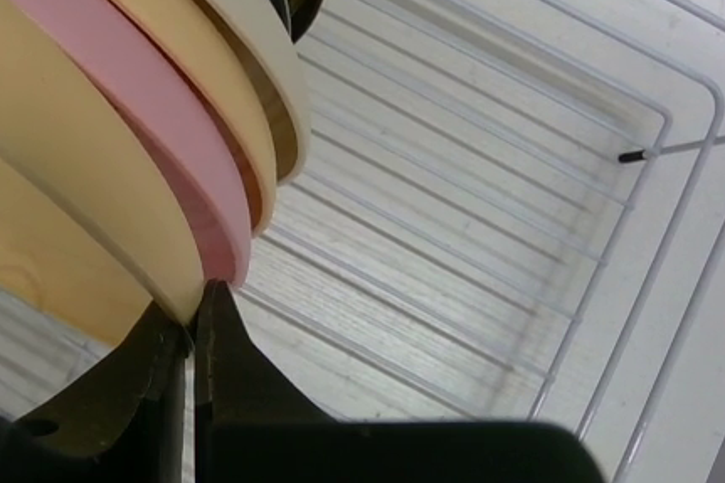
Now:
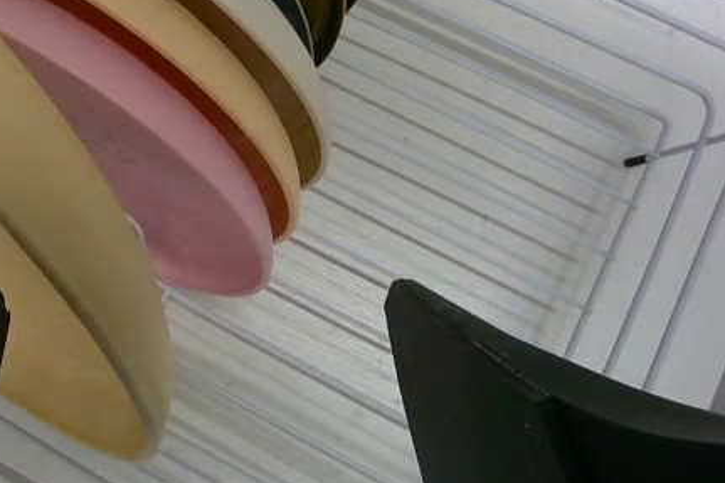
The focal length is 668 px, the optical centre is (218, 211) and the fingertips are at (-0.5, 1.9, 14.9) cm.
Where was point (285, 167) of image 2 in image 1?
[261, 154]
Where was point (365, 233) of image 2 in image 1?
[342, 230]
